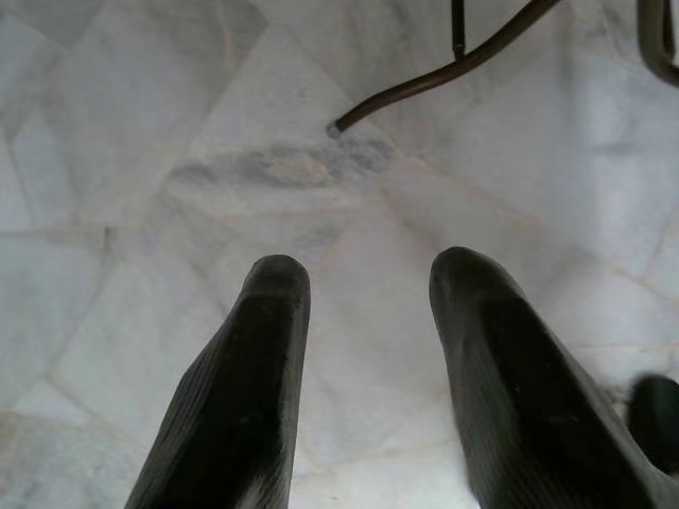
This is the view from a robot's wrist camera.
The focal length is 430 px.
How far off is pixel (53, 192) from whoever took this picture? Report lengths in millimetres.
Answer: 826mm
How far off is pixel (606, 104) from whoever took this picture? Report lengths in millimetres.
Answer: 685mm
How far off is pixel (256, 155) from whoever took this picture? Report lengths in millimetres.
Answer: 762mm
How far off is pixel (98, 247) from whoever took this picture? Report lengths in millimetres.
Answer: 794mm
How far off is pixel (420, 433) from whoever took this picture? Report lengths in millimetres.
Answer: 660mm
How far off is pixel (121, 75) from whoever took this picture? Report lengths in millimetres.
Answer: 841mm
